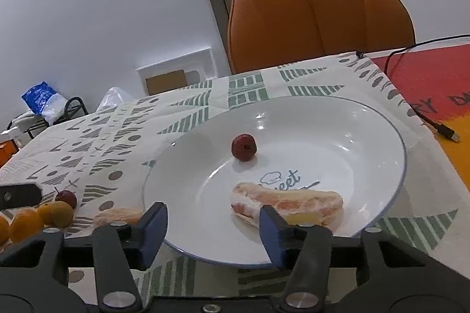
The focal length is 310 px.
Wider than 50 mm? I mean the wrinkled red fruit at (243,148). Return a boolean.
False
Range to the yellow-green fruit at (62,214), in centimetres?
29.6 cm
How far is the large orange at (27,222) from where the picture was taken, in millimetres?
274 mm
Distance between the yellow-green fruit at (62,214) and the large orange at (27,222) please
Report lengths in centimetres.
4.0 cm
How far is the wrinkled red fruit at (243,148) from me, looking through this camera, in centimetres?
29.8 cm
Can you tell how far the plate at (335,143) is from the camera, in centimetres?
27.0 cm
